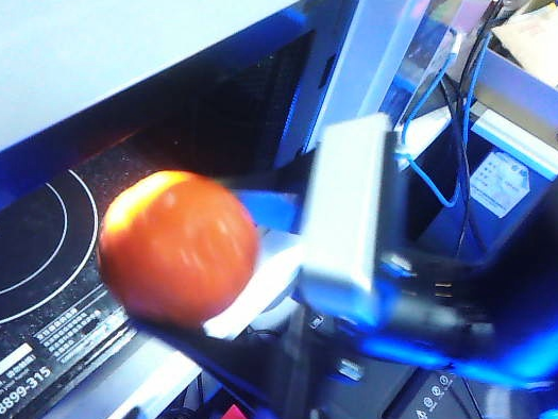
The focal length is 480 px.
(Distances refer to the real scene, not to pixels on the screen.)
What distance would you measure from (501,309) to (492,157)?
0.493m

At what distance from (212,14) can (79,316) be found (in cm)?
21.9

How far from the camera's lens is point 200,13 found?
182 mm

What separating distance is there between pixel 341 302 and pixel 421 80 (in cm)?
26.0

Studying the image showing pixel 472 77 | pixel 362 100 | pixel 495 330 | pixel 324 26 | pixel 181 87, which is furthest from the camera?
pixel 472 77

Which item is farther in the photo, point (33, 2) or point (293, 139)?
point (293, 139)

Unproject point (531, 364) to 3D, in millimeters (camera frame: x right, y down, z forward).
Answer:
(104, 64, 200)

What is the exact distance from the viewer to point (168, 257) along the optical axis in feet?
0.683

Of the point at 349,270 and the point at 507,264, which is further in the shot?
the point at 507,264

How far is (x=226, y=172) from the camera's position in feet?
1.210

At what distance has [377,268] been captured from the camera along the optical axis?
0.477 ft

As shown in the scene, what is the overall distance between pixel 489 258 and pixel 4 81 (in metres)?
0.204

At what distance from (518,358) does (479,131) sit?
1.603 ft

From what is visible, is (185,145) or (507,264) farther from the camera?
(185,145)

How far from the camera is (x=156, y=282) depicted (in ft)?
0.683

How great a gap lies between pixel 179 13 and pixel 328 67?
13.7 cm

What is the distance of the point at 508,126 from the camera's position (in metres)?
0.629

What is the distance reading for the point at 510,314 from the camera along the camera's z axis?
200mm

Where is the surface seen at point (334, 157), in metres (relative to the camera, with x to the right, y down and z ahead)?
(0.018, -0.017, 0.158)

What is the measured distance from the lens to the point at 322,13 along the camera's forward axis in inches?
9.40

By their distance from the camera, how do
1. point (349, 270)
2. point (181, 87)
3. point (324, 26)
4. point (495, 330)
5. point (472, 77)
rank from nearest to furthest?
1. point (349, 270)
2. point (181, 87)
3. point (495, 330)
4. point (324, 26)
5. point (472, 77)

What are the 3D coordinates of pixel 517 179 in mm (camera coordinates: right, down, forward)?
(312, -40, 640)

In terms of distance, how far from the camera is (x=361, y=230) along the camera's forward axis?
0.143 meters
